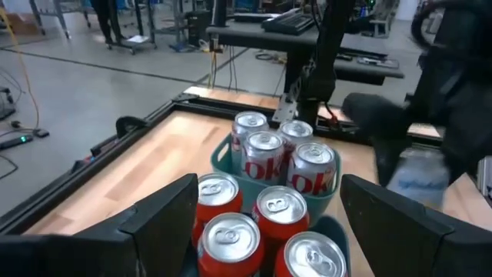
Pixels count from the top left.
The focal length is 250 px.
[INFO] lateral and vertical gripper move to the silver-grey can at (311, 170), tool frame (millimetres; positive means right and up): 75, -97
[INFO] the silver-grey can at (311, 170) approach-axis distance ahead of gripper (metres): 0.21
